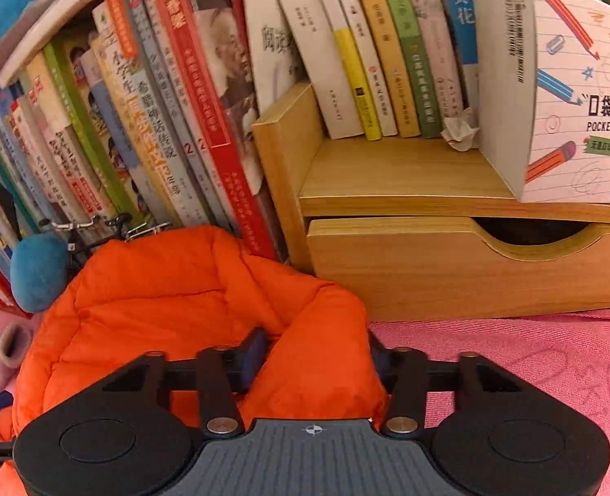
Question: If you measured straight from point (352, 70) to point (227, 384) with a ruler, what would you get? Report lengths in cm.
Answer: approx 16.2 cm

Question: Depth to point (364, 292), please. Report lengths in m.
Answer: Somewhere near 0.153 m.

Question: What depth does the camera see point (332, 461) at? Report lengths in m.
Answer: It's roughly 0.045 m from the lens.

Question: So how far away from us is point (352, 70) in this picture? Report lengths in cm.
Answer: It's 14.9 cm away.

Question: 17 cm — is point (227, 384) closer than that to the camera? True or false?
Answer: True

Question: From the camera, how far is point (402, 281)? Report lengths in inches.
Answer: The depth is 5.6 in.

